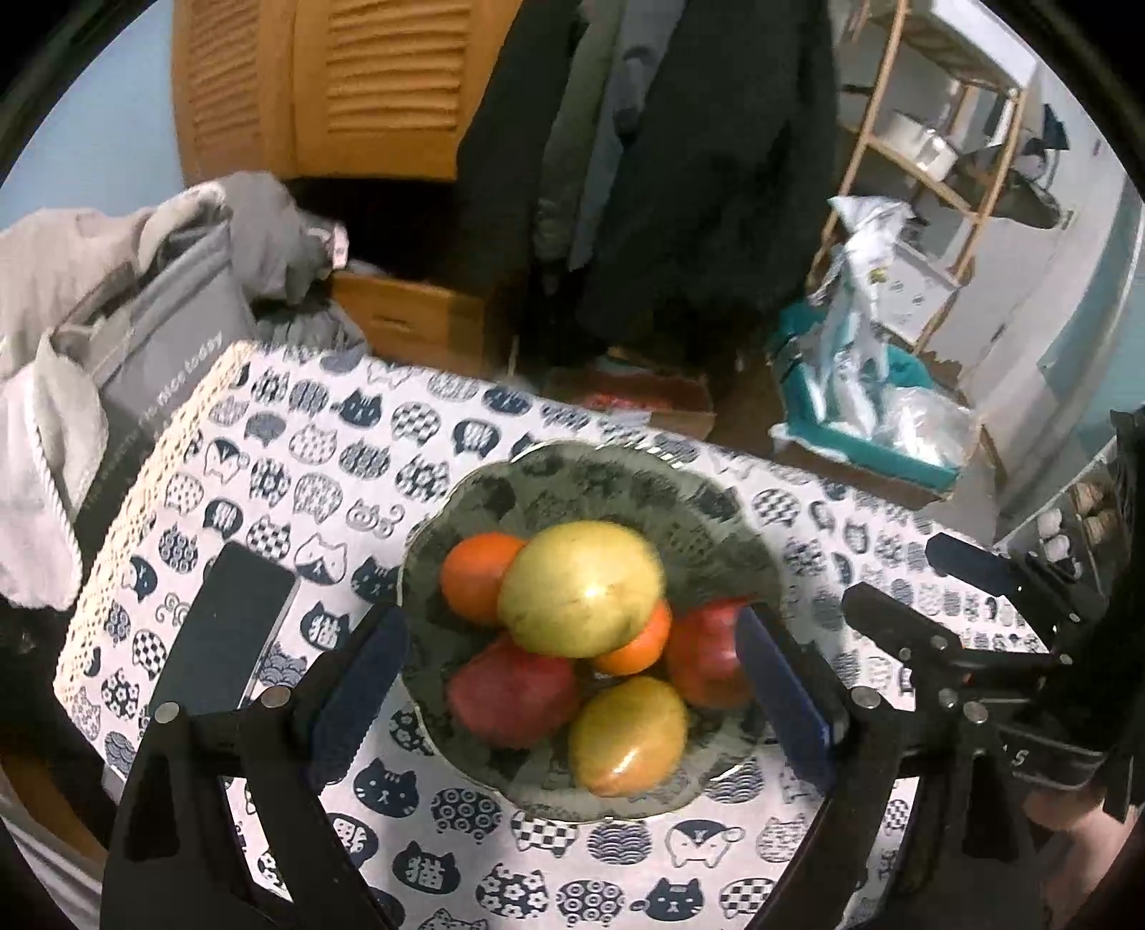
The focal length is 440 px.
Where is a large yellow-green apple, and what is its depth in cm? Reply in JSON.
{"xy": [582, 589], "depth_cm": 18.7}
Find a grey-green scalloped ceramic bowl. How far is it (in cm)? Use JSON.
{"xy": [723, 501], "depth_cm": 34.4}
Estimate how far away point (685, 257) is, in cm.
53.1
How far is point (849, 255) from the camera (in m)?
0.37
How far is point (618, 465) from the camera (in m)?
0.34
